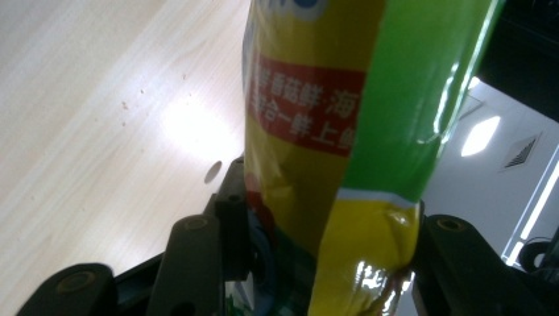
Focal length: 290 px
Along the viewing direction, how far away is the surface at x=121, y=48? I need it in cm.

The camera sees the surface at x=121, y=48 at a depth of 21.9 centimetres.

